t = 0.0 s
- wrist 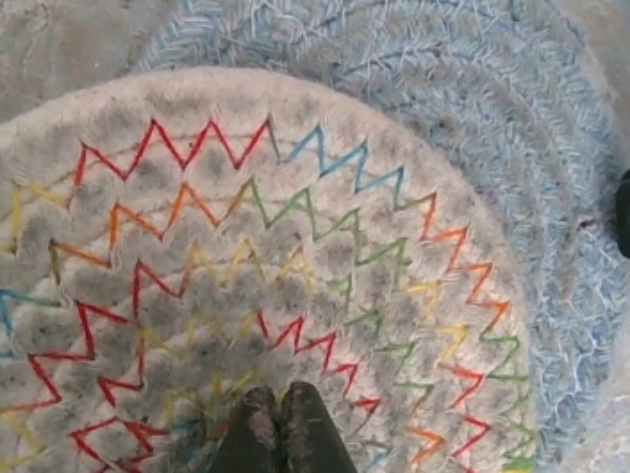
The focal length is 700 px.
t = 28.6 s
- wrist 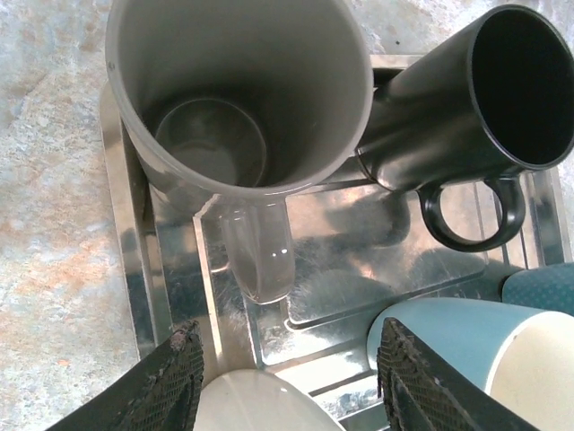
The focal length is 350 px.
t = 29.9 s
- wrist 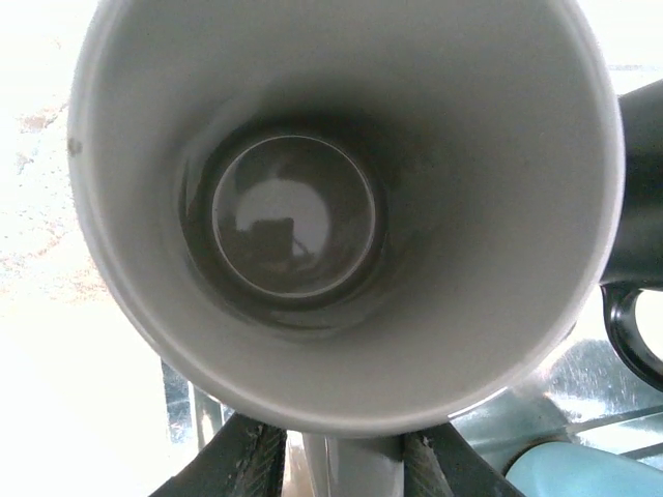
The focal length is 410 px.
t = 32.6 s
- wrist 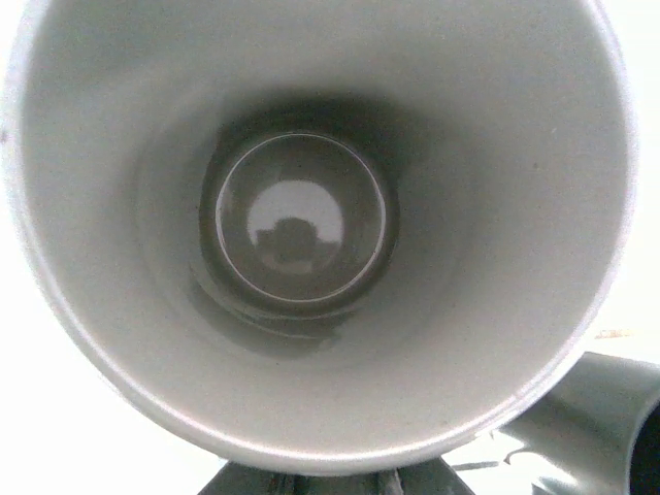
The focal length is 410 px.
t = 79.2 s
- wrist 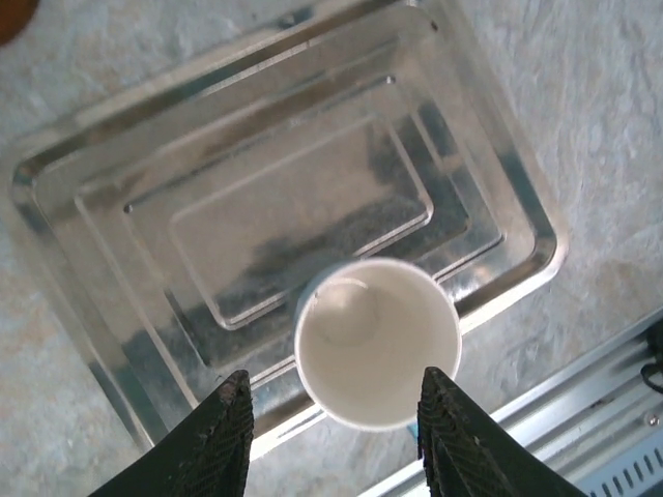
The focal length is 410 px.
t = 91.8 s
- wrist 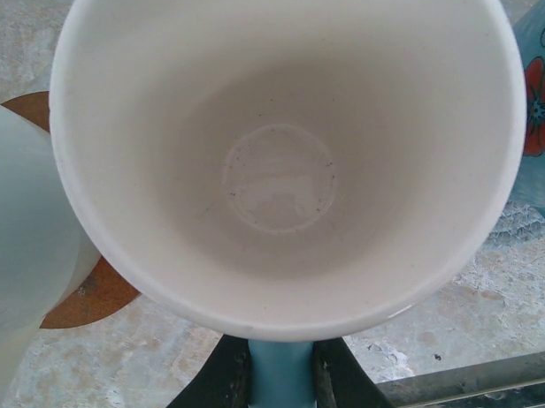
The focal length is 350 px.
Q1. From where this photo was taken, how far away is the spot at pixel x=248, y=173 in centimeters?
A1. Its depth is about 14.3 centimetres.

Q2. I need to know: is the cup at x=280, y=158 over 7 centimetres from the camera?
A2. Yes.

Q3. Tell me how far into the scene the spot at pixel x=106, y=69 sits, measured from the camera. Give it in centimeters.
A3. Close to 7.0 centimetres.

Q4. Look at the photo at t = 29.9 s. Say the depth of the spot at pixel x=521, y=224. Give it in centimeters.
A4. 8.1 centimetres.

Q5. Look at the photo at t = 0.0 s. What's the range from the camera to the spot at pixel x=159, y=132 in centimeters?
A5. Roughly 8.8 centimetres.

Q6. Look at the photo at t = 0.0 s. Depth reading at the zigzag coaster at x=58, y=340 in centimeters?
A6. Looks like 8.9 centimetres.

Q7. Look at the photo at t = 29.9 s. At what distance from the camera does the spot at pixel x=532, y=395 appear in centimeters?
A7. That's 19.4 centimetres.

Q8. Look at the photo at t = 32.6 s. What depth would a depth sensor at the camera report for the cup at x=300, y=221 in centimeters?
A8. It's about 15.7 centimetres away.

